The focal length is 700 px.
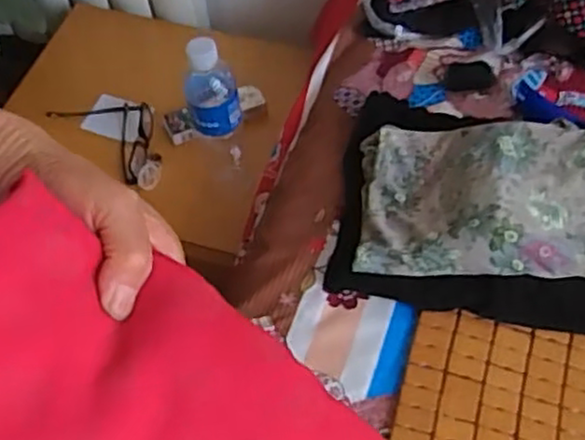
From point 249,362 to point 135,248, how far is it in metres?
0.075

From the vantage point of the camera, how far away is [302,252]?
71.3 centimetres

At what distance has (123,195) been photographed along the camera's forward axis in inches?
13.05

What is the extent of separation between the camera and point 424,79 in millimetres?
836

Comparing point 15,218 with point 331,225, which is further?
point 331,225

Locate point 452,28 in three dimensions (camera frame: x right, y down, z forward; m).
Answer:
(0.194, -0.231, 0.866)

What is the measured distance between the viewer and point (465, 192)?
0.661m

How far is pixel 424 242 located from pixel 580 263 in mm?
139

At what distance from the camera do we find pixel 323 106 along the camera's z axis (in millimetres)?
847

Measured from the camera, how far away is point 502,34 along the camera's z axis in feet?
2.681

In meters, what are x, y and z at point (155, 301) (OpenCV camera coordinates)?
(-0.064, 0.038, 0.326)

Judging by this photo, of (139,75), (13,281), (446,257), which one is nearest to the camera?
(13,281)

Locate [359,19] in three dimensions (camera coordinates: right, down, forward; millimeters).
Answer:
(85, -252, 901)

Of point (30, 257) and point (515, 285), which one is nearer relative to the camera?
point (30, 257)

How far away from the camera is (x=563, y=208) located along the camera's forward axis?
65.8 cm

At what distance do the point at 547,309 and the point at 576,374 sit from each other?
65 mm

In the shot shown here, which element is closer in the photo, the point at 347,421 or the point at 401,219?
the point at 347,421

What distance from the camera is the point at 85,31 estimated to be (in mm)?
1136

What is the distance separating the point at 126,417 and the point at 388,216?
43.6cm

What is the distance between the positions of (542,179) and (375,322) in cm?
21.1

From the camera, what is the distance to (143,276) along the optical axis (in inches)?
12.71

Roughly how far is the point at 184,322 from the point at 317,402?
0.266 ft

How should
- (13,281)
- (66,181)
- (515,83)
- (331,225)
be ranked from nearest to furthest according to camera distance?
(13,281) < (66,181) < (331,225) < (515,83)
